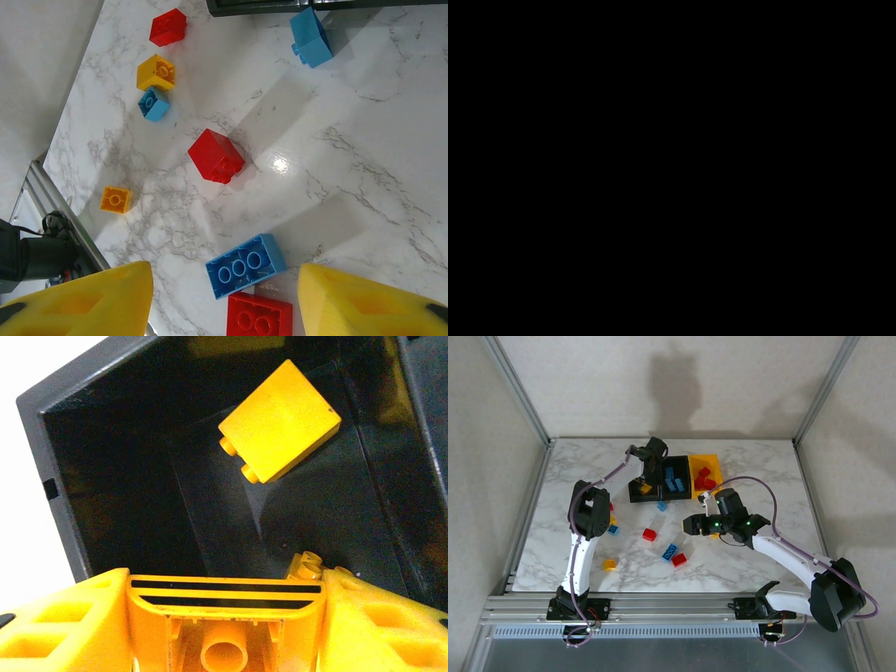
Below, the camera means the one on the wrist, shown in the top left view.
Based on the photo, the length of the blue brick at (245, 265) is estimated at 2.6 inches.
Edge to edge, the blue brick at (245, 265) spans 1.2 inches.
